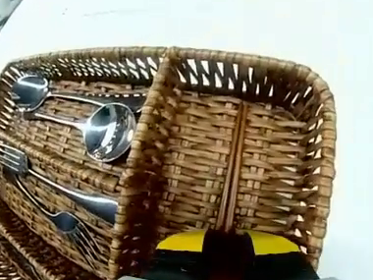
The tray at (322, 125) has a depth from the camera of 8.2 cm.
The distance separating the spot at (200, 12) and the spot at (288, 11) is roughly 8.9 cm.
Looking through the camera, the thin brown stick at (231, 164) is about 12.8 cm away.
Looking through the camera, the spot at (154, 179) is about 12.5 cm away.
